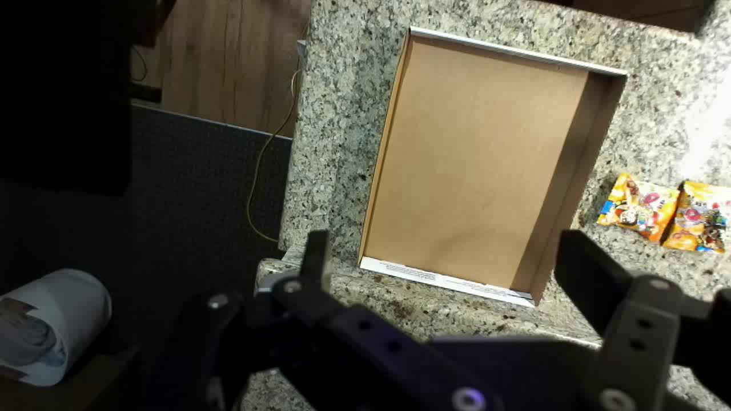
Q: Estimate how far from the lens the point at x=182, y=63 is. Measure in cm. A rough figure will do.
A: 155cm
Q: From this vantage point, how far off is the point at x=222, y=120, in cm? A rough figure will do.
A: 160cm
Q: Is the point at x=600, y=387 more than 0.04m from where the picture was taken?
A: yes
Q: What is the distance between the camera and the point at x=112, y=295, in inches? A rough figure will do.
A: 76in
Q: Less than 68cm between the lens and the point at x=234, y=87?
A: no
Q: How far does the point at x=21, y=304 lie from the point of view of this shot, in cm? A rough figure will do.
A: 166cm
